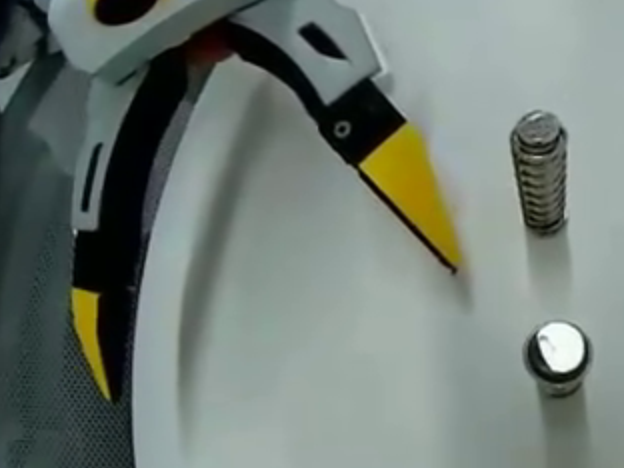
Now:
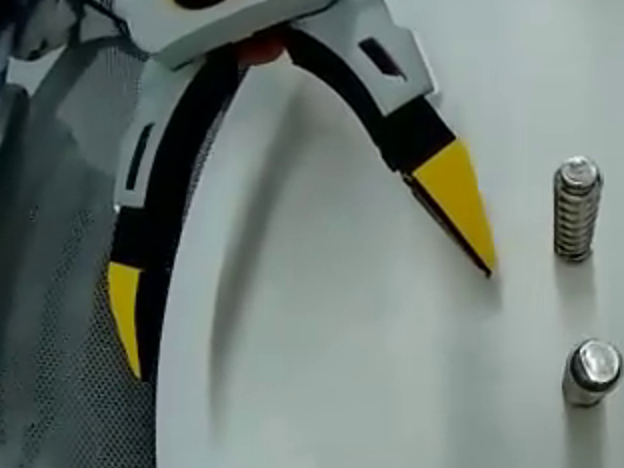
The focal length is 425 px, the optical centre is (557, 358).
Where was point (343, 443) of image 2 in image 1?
[314, 448]
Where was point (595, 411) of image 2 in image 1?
[573, 400]
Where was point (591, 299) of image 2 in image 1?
[566, 272]
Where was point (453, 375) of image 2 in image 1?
[422, 369]
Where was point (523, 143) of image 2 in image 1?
[489, 116]
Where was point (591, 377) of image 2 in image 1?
[550, 366]
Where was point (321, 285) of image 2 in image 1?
[284, 282]
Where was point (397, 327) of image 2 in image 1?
[362, 321]
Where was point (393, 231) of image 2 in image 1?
[355, 220]
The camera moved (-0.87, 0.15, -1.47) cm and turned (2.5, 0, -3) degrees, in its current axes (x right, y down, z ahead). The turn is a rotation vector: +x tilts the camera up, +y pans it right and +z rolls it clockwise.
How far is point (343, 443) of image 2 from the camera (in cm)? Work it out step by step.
In image 1: (314, 448)
Lens distortion: too large to triangulate
Depth by eye ≈ 16.2 cm
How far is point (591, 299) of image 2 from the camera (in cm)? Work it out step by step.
In image 1: (566, 272)
Lens distortion: small
Corrected for the turn = (566, 272) rotated by (-2.5, 0, 3) degrees = (570, 292)
Disparity in x = 570 − 591 = -21 px
Pixels from centre = 570 − 557 = 13 px
Depth = (focal length × move right − pixels from centre × move ahead) ÷ disparity = (425 × (-0.87) − 13 × (-1.47)) ÷ (-21) = (-369.75 − (-19.11)) ÷ (-21) = -350.64 ÷ (-21) = 16.7 cm
